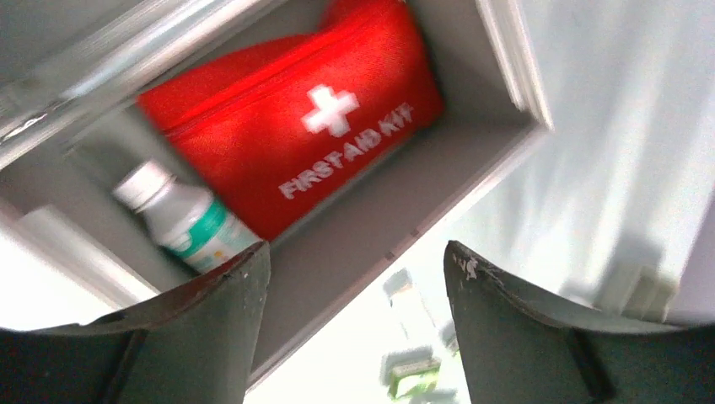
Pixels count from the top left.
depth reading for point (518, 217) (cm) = 42.9
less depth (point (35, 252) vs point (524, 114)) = point (35, 252)
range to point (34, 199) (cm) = 16.1
